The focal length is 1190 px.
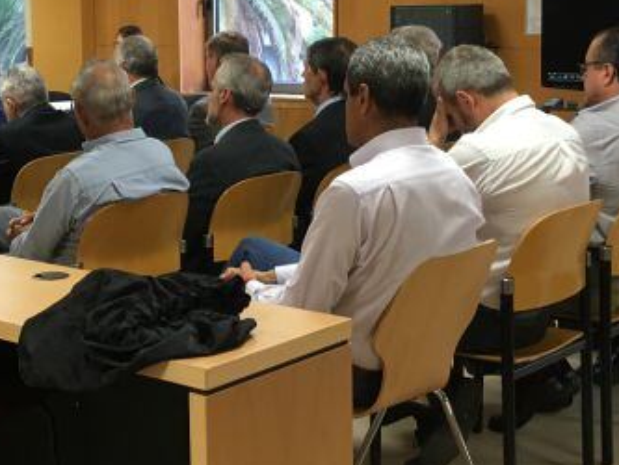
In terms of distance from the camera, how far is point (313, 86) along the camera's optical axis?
17.0 ft

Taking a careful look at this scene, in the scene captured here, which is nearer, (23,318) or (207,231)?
(23,318)

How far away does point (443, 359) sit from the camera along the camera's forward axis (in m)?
3.01

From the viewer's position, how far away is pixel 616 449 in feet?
13.1

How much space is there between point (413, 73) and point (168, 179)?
125 cm

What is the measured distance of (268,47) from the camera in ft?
30.9

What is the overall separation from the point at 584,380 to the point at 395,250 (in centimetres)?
111

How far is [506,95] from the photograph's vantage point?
12.3ft

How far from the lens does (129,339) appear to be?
2.19 m

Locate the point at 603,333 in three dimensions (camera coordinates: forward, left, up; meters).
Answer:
(3.85, -0.90, -0.31)

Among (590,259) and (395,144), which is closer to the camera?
(395,144)

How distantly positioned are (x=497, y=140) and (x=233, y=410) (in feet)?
5.59

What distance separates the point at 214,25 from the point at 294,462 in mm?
7574

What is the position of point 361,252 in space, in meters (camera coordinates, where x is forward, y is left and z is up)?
(2.81, -0.12, -0.04)

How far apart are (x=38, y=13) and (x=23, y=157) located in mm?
5010

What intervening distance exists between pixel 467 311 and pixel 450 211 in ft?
0.85

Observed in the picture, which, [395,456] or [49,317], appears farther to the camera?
[395,456]

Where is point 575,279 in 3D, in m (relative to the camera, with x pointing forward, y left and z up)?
(3.58, -0.76, -0.13)

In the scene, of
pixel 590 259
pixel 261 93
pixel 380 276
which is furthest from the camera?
pixel 261 93

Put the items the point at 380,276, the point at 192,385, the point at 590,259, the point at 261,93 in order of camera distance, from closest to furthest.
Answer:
the point at 192,385 → the point at 380,276 → the point at 590,259 → the point at 261,93

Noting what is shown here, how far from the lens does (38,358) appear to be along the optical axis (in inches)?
87.7

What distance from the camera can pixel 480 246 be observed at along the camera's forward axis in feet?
9.51

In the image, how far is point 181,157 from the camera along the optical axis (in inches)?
222
